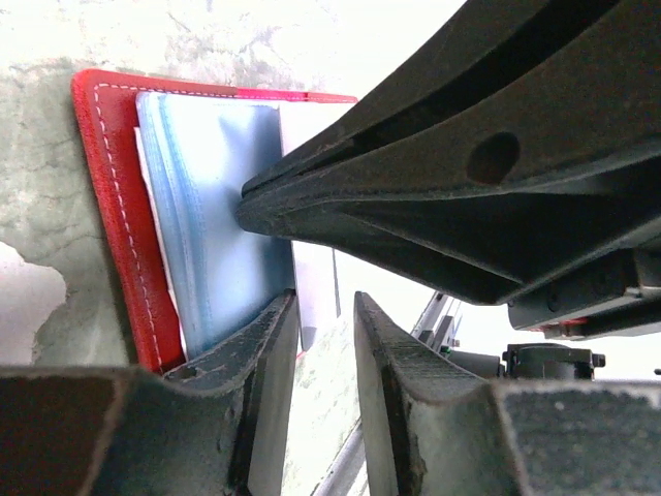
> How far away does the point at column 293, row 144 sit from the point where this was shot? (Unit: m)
Close to 0.132 m.
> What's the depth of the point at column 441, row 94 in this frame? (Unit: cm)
About 7.7 cm.
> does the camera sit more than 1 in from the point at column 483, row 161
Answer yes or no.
yes
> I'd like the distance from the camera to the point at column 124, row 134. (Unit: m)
Roughly 0.087 m.
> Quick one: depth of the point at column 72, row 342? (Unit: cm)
8.5 cm or so.
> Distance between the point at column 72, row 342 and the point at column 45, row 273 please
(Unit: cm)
Straight line: 1.6 cm.
